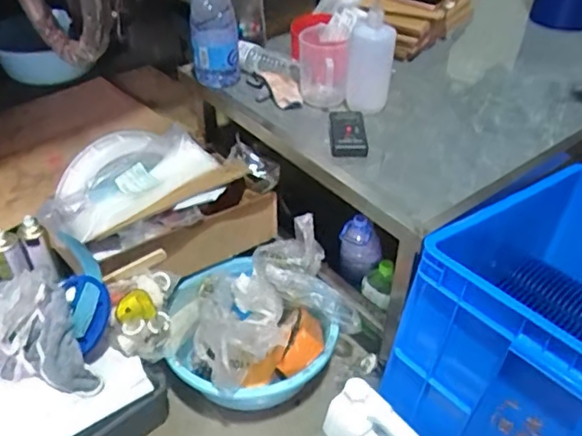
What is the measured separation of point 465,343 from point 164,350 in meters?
0.565

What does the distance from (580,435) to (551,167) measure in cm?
57.3

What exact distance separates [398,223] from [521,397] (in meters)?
0.326

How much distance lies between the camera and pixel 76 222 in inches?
46.25

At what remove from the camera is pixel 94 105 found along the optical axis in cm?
153.5

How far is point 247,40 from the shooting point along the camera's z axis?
125.5 cm

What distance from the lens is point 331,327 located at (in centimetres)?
114.2

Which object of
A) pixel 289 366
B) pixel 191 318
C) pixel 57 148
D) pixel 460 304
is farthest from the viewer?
pixel 57 148

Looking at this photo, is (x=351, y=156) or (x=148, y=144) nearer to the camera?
(x=351, y=156)

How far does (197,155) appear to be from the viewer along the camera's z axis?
1.309 m

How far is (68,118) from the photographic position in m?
1.503

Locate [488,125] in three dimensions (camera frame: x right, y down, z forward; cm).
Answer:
(41.8, -19.6, 117.5)

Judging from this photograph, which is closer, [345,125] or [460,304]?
[460,304]

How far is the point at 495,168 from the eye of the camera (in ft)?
3.380

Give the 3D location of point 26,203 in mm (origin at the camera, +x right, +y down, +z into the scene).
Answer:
(-604, -32, 1281)

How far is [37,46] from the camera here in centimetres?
143.8

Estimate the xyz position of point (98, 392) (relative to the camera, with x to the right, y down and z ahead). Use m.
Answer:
(-0.346, 0.313, 0.998)

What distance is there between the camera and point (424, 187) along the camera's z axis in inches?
40.98

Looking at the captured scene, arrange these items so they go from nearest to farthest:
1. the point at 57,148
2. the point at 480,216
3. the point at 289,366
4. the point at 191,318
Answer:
the point at 480,216, the point at 289,366, the point at 191,318, the point at 57,148

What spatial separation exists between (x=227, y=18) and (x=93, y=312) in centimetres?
63.3

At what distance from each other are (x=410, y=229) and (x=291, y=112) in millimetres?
398

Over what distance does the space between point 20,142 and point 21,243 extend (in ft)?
1.148

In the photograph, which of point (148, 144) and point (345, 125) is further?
point (148, 144)
